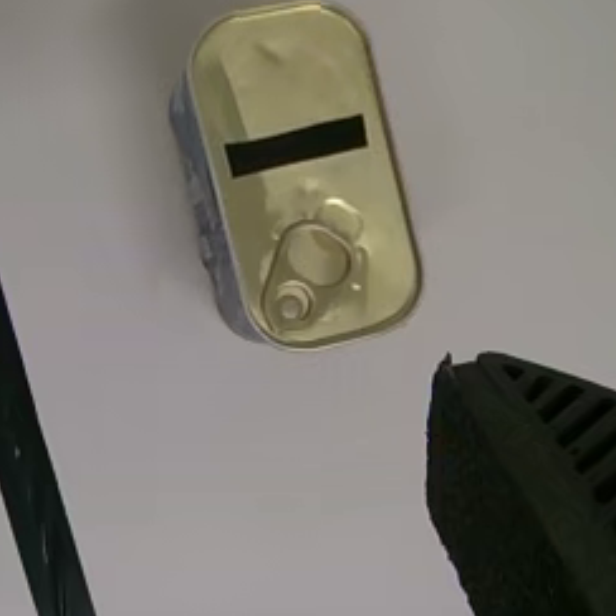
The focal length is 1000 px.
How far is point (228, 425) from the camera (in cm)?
33.2
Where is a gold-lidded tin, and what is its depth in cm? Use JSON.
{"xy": [309, 185], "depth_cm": 29.2}
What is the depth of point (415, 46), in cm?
34.7
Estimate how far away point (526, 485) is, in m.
0.089
